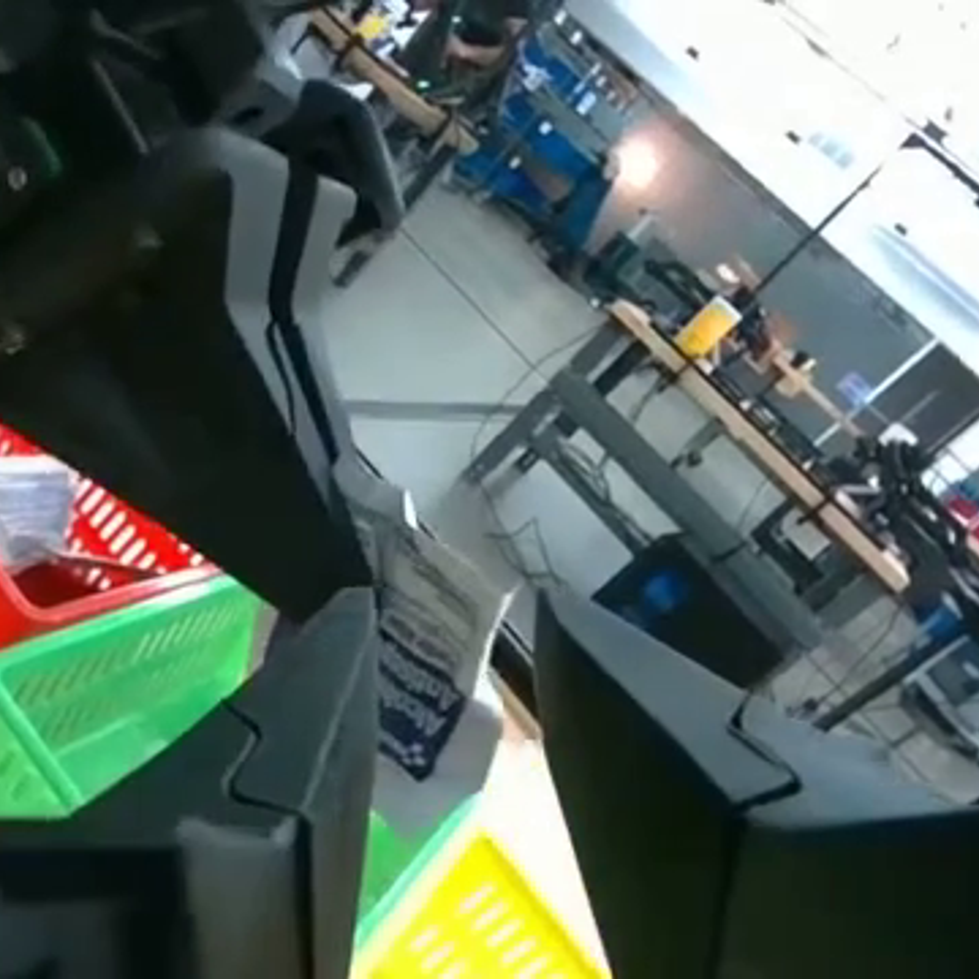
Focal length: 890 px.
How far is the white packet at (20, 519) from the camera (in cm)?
33.7
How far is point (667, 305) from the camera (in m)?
3.012
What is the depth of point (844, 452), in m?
3.192
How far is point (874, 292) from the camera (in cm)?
382.7
